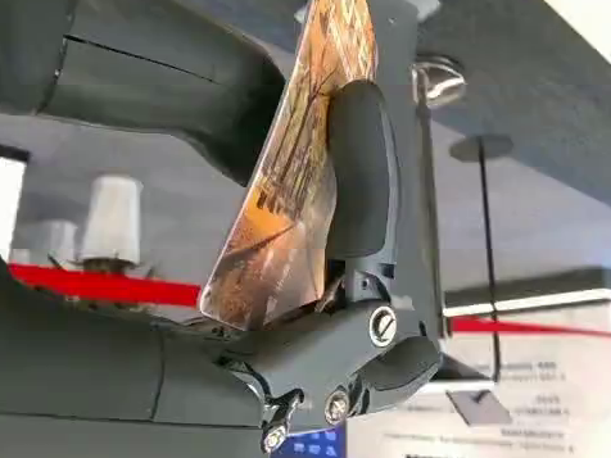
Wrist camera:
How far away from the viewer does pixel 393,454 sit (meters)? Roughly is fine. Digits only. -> 6.02
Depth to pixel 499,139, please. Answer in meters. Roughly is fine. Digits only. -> 2.48
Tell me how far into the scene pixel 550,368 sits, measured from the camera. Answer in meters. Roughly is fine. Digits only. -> 5.17
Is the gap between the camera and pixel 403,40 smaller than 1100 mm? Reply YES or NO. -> NO
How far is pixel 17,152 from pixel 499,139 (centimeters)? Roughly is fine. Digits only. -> 222
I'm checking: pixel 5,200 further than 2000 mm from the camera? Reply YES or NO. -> YES
